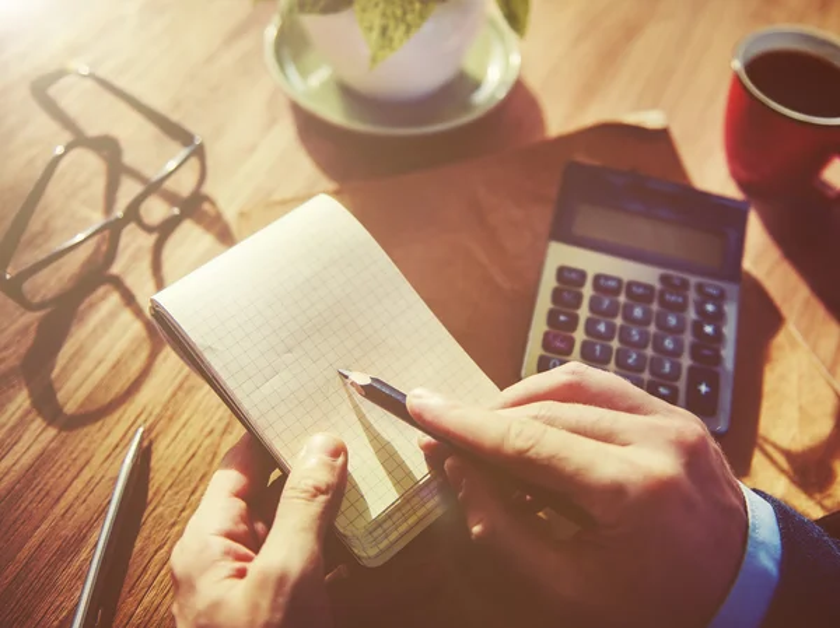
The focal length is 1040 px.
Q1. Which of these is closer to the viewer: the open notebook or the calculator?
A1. The open notebook.

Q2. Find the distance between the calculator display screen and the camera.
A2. Roughly 45.4cm.

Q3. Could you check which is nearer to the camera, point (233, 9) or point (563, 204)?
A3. Point (563, 204).

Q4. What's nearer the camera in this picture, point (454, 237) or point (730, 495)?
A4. Point (730, 495).

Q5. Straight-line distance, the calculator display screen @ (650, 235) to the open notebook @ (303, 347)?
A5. Roughly 16.8cm.

